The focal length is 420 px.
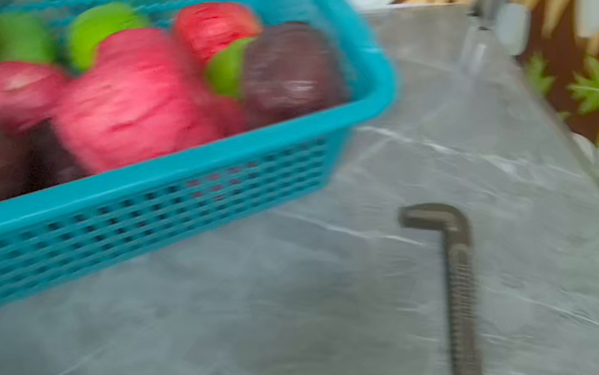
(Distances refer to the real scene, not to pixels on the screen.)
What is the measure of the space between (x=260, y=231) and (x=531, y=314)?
0.652 ft

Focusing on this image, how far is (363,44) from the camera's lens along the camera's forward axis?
26.9 centimetres

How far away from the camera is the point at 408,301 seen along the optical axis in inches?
10.92

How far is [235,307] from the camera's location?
284 mm

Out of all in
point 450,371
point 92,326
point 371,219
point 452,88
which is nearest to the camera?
point 450,371

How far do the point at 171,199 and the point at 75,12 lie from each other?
220 millimetres

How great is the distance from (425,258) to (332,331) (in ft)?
0.270

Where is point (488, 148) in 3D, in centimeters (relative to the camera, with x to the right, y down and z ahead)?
(17.2, -3.2, 35.2)

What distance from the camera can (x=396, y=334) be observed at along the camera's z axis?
0.266 meters

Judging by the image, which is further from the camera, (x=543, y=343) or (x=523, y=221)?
(x=523, y=221)

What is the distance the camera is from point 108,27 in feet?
1.151

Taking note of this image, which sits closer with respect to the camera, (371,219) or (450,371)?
(450,371)

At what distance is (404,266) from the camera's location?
292 millimetres

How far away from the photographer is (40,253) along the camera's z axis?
0.254 metres

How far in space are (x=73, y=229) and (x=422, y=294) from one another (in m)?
0.204

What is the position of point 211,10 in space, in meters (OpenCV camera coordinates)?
(-0.064, -0.130, 0.351)

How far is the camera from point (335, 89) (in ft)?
0.820

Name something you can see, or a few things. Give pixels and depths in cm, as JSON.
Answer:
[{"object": "small bent metal key", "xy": [458, 293], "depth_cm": 26.7}]
